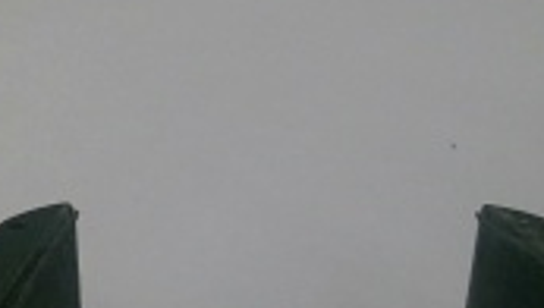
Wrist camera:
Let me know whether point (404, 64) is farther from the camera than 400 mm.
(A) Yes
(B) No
B
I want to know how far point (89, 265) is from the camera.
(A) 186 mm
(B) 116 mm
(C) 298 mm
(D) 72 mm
A
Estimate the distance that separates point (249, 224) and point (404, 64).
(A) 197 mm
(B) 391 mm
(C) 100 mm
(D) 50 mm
C
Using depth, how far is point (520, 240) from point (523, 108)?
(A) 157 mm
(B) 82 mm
A
